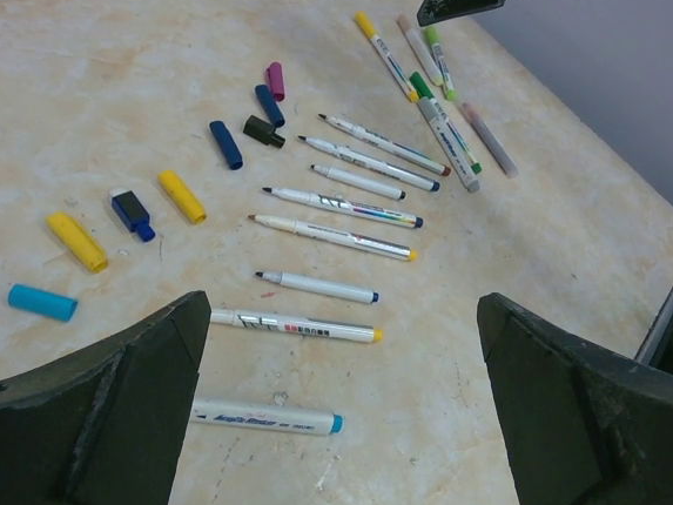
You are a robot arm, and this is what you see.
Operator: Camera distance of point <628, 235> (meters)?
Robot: It's 0.518 m away.
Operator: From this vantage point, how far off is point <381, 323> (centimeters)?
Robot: Close to 32.5 cm.
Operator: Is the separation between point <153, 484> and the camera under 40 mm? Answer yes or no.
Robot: no
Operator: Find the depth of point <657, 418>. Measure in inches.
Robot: Roughly 2.5 in.
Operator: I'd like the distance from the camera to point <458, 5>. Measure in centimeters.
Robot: I'd say 39.1 cm.
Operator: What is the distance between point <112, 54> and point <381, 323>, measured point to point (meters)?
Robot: Close to 0.299 m.
